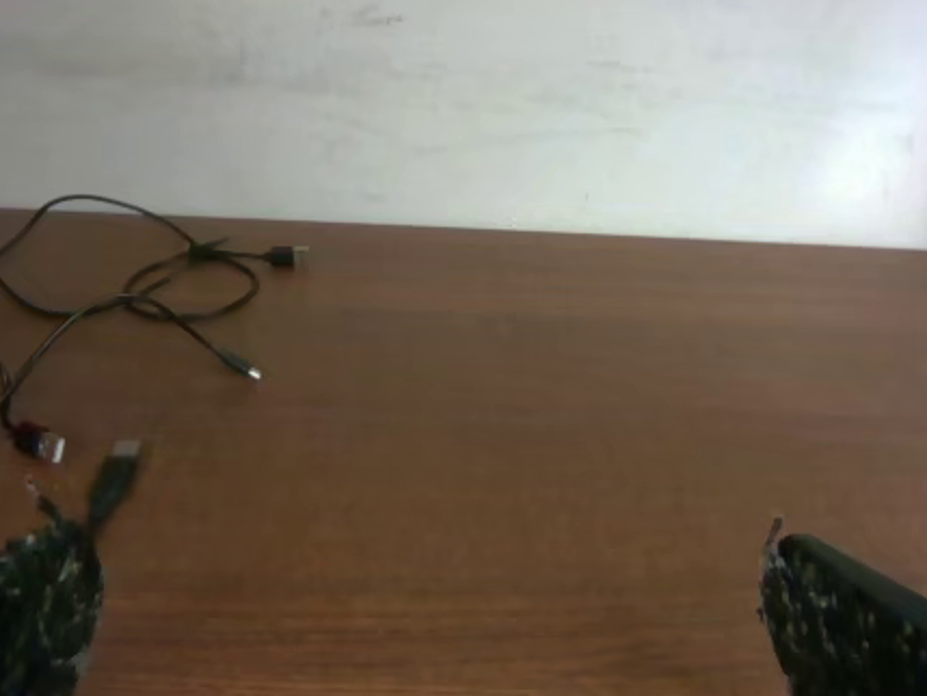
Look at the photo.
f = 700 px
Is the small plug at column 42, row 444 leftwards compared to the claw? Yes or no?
yes
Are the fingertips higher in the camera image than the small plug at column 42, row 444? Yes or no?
no
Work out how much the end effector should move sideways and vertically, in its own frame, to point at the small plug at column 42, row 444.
left 203 millimeters / down 138 millimeters
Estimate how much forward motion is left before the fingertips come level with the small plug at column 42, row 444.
roughly 213 millimeters
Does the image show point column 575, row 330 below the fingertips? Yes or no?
no
